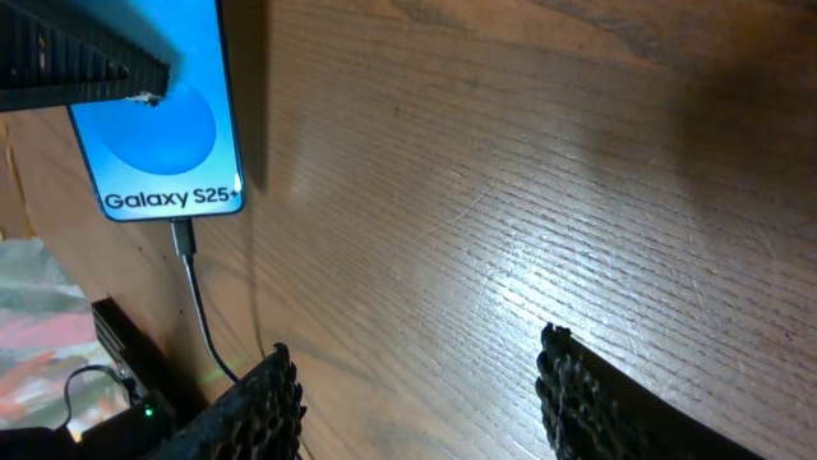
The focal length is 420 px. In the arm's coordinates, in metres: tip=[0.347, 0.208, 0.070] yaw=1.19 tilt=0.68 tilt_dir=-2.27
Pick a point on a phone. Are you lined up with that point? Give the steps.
Phone: pixel (160, 151)
Where the gripper would land if lowered straight down: (535, 281)
Gap right in the picture ≈ -0.183 m
Gap up in the picture ≈ 0.045 m
Picture right, in the arm's axes = (cos(yaw), sin(yaw)) = (cos(1.19), sin(1.19)) = (0.372, 0.928)
Picture up, in the arm's axes = (-sin(yaw), cos(yaw)) = (-0.928, 0.372)
Move = gap right * picture right + gap up * picture up = -0.183 * (0.372, 0.928) + 0.045 * (-0.928, 0.372) = (-0.110, -0.153) m
Target = tip + move = (0.347, 0.208) + (-0.110, -0.153) = (0.237, 0.055) m
Distance to move = sqrt((-0.110)^2 + (-0.153)^2) = 0.188 m
Lined up (within 0.02 m)? 0.188 >= 0.02, so no
